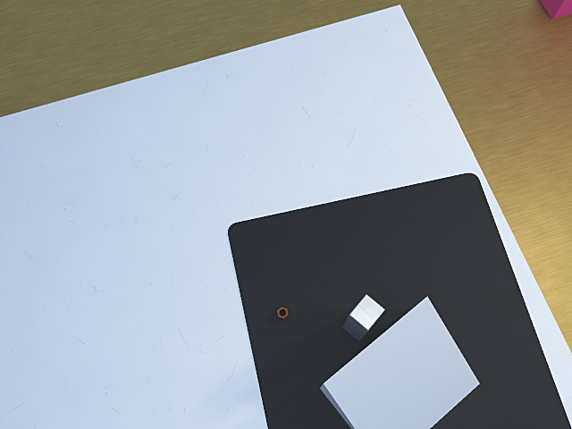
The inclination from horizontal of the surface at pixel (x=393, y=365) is 32°.
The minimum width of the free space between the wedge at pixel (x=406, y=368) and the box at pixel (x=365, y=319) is 0.012 meters.
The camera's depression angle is 70°.
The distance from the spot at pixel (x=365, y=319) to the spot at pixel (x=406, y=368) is 0.079 meters.
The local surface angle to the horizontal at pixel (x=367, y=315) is 0°.
